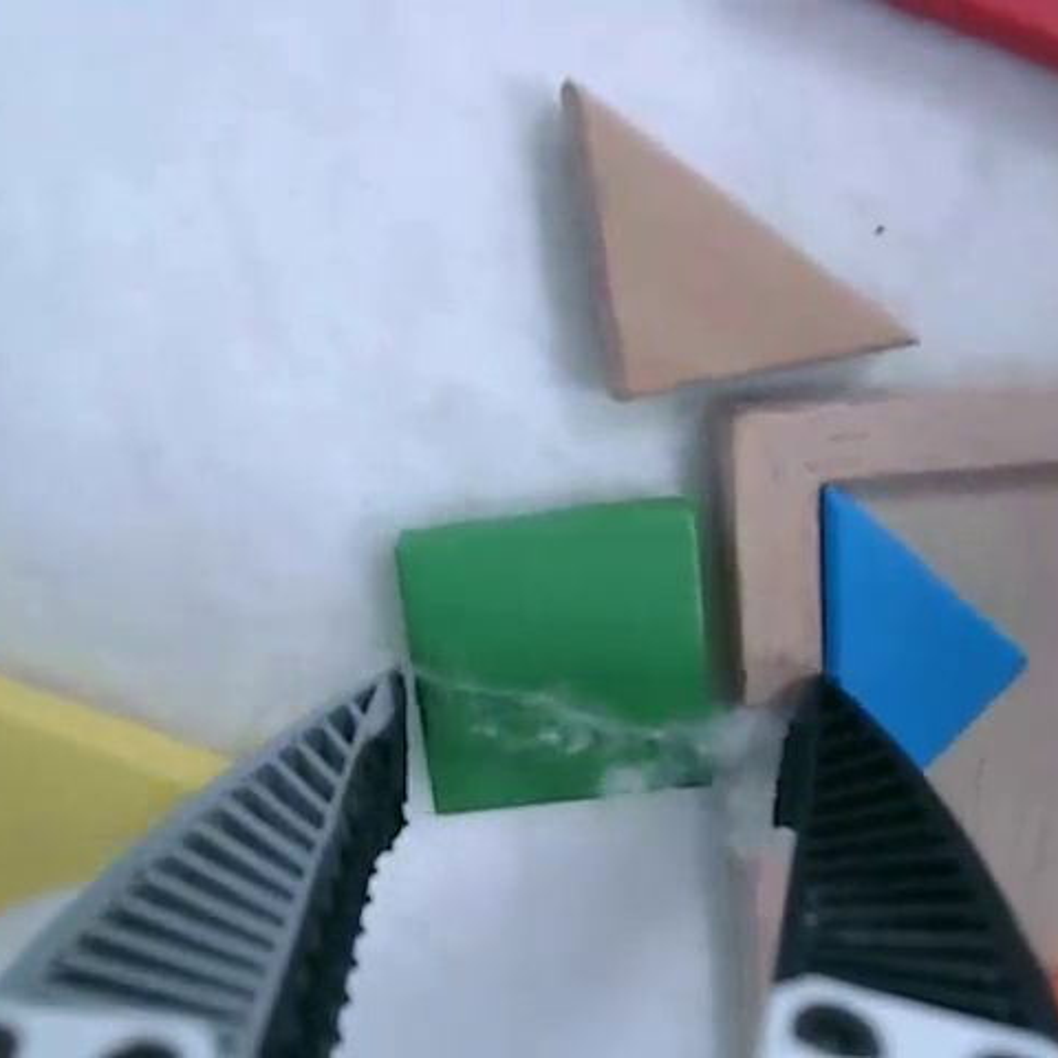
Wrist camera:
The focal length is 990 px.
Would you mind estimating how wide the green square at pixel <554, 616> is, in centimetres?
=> 3.5 centimetres, roughly.
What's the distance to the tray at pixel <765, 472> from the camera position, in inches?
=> 4.6 inches.
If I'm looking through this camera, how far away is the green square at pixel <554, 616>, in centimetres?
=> About 11.6 centimetres from the camera.
